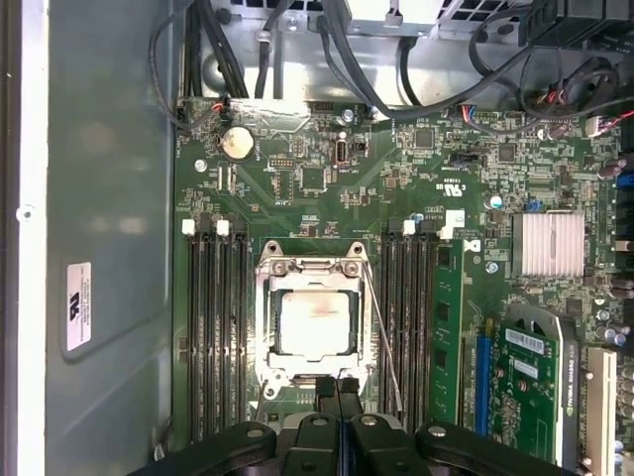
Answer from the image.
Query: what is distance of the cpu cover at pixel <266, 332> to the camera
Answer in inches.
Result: The cpu cover at pixel <266, 332> lies at roughly 10.0 inches from the camera.
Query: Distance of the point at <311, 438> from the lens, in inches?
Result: In this image, the depth of the point at <311, 438> is roughly 4.1 inches.
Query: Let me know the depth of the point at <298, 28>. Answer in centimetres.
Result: The depth of the point at <298, 28> is 26.9 centimetres.
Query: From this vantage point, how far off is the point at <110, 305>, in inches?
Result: Along the camera's viewing axis, the point at <110, 305> is 6.6 inches out.
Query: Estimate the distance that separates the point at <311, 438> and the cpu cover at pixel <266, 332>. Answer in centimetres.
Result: Going straight from the point at <311, 438> to the cpu cover at pixel <266, 332> covers 15.3 centimetres.
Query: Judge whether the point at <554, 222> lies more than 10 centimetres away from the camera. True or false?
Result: True.
